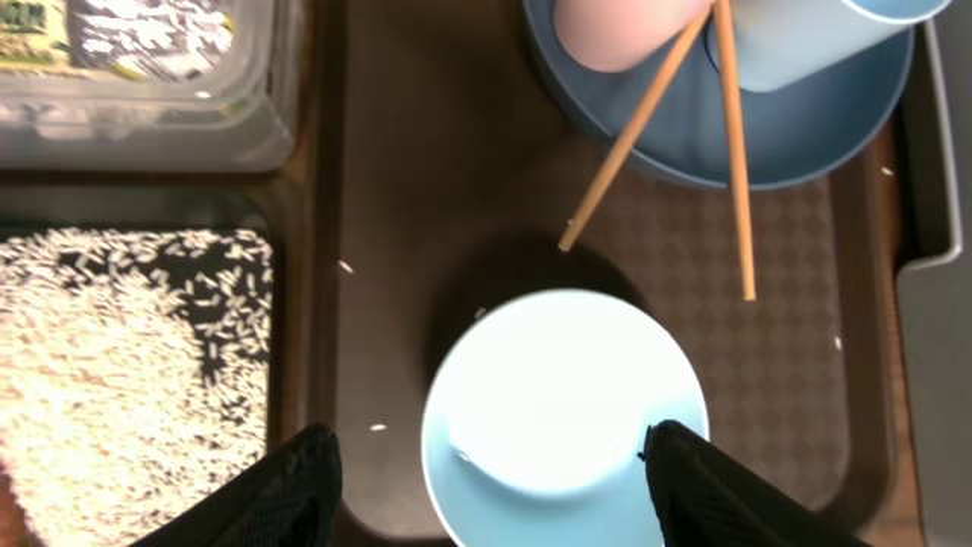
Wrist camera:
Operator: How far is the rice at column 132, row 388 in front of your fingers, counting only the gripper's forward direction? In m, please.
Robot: 0.100 m
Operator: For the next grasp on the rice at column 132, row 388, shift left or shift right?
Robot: left
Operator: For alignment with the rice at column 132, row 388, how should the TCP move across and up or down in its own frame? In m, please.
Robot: 0.157 m to the left; 0.068 m down
